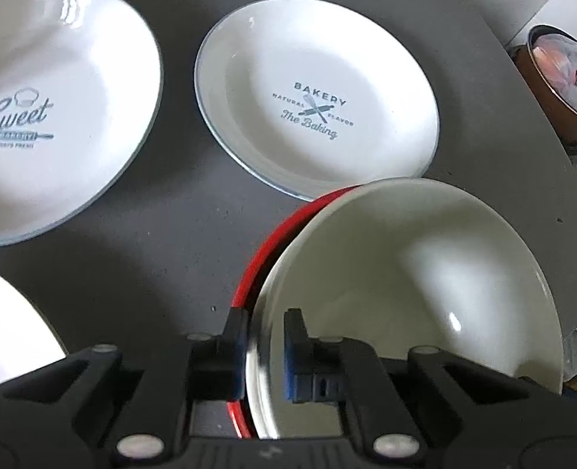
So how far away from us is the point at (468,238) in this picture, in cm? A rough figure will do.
19 cm
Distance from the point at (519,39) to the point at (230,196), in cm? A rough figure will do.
96 cm
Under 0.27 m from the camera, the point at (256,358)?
yes
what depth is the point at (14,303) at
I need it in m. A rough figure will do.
0.18 m
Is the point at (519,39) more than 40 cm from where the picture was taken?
yes
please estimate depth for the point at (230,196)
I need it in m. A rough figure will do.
0.26 m
